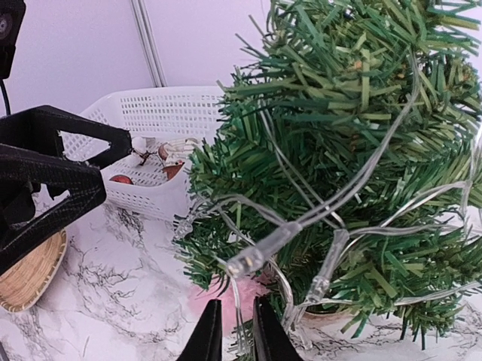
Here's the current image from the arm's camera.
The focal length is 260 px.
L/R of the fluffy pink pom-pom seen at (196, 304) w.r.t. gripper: left
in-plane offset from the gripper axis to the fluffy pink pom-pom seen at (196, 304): left 4.3 centimetres, then down 16.2 centimetres
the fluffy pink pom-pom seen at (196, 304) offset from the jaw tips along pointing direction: 11.9 centimetres
